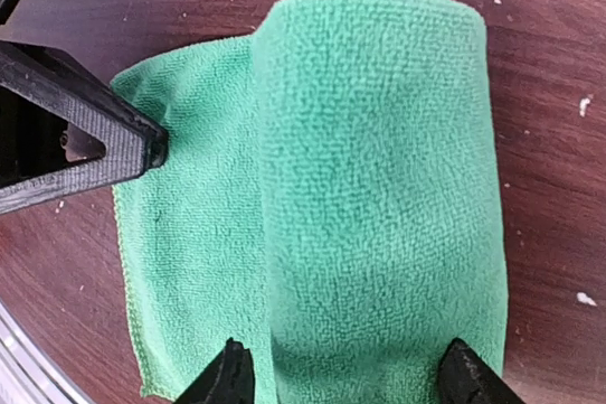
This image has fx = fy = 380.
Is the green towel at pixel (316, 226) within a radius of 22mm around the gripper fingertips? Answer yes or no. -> No
